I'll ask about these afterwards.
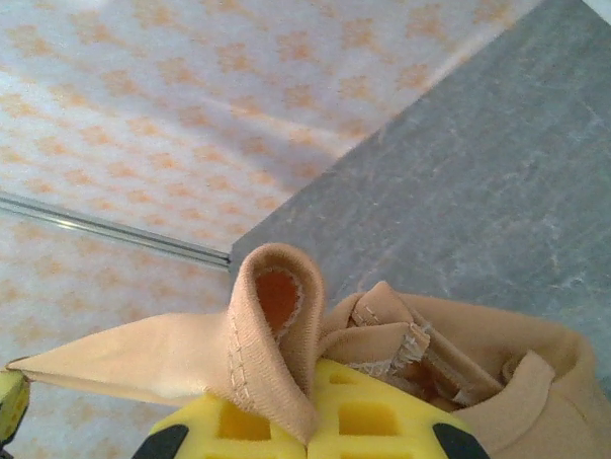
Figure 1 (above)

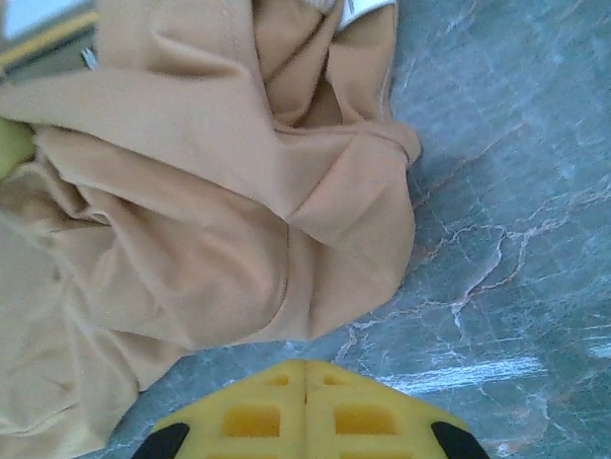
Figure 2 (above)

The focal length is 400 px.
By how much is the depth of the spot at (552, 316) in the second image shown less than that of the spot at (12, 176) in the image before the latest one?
63 centimeters.
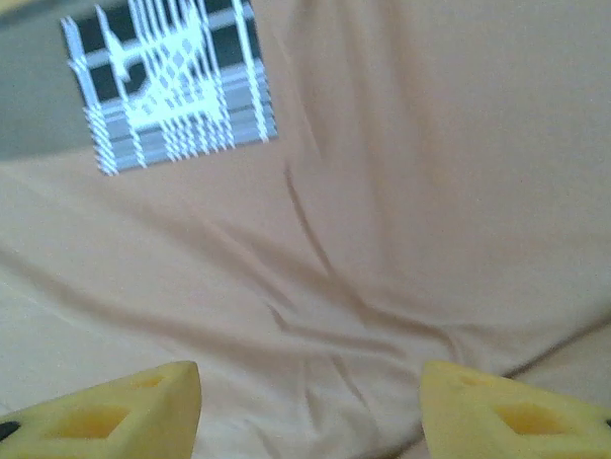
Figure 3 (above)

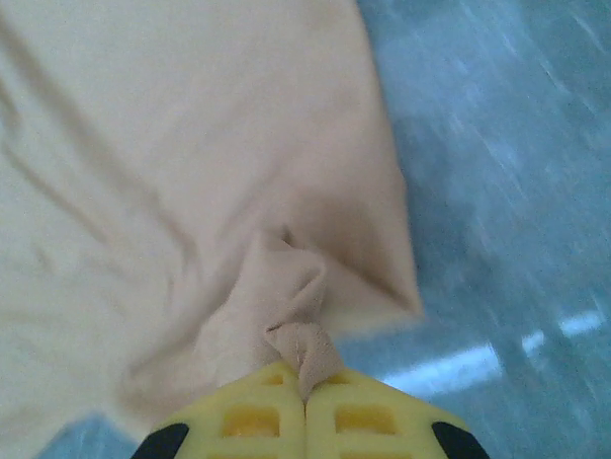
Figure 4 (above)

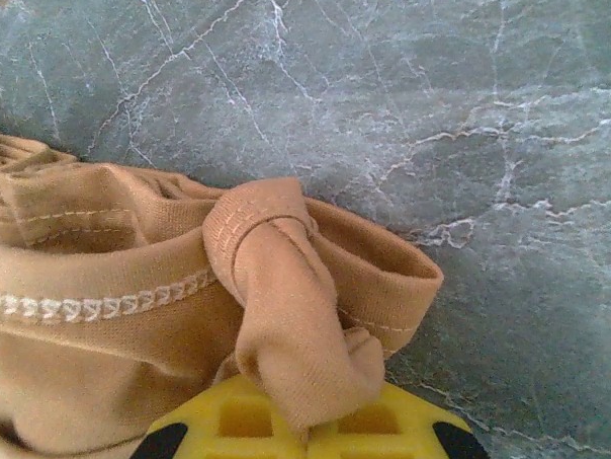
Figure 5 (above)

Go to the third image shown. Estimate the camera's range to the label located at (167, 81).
14 centimeters.
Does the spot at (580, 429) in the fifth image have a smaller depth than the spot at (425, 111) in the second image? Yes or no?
Yes.
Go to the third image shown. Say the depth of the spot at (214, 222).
15 centimeters.
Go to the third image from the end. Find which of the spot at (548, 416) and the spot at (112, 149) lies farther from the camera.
The spot at (112, 149).
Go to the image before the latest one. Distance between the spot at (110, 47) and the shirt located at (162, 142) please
5 centimeters.
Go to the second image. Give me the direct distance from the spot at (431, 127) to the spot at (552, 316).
9 centimeters.
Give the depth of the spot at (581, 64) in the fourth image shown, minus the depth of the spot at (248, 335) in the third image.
-3 centimeters.
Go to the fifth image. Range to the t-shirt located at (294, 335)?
6 centimeters.
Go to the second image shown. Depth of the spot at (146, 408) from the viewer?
23 centimeters.
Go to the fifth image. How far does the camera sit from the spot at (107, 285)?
8 centimeters.
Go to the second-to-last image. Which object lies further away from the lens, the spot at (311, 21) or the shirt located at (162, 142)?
The shirt located at (162, 142).
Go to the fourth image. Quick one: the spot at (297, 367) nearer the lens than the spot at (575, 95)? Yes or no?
Yes.
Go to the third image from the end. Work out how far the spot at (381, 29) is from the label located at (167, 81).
8 centimeters.
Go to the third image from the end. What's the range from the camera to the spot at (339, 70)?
12 centimeters.
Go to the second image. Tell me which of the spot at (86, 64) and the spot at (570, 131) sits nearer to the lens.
The spot at (570, 131).
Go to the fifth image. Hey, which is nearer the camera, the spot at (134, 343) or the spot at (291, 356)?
The spot at (291, 356).
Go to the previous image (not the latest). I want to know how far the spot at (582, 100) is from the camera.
13 centimeters.
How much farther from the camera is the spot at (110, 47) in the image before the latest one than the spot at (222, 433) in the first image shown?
10 centimeters.
